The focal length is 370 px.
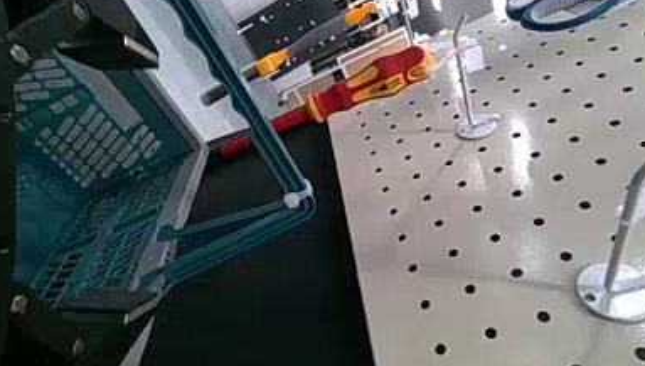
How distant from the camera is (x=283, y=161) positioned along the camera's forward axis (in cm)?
19.7

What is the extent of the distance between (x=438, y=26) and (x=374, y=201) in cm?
26.9

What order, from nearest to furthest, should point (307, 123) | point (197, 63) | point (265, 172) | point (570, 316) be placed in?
point (570, 316) → point (265, 172) → point (307, 123) → point (197, 63)

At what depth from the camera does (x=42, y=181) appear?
1.144ft

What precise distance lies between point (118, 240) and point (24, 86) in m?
0.166

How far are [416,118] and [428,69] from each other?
11.0cm

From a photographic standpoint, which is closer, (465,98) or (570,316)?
(570,316)

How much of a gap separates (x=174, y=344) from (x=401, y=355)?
206 mm

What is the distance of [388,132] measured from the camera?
37.1 centimetres

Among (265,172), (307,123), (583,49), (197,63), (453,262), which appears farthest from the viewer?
(197,63)

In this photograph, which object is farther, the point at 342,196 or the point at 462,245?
the point at 342,196

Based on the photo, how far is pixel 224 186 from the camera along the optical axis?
0.477 m

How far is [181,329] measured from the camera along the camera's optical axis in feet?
1.057

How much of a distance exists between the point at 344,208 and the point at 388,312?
0.424 ft

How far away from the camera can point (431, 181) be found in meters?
0.295

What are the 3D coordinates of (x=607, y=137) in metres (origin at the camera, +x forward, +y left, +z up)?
(0.250, -0.199, 0.032)

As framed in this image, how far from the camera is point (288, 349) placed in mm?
263

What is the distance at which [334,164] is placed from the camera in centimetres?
40.4

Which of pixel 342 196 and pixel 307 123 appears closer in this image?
pixel 342 196

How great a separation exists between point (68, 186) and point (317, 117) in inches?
10.66

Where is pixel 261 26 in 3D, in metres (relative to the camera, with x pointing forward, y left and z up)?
(4.284, 0.713, 1.854)

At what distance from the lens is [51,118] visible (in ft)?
1.094

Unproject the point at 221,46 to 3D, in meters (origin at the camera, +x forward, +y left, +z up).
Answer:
(0.160, 0.044, 0.060)
